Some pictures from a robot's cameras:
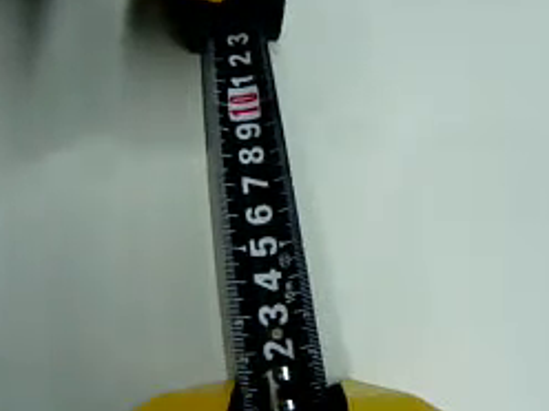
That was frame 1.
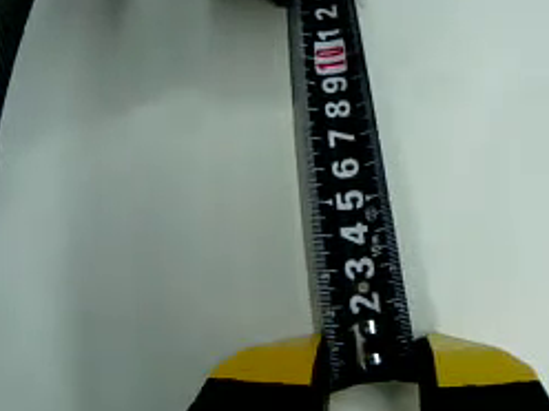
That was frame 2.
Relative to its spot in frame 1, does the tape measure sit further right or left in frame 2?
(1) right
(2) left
1
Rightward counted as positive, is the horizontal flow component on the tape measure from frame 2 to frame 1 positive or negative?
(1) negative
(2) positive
1
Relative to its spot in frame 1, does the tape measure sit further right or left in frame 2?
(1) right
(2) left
1
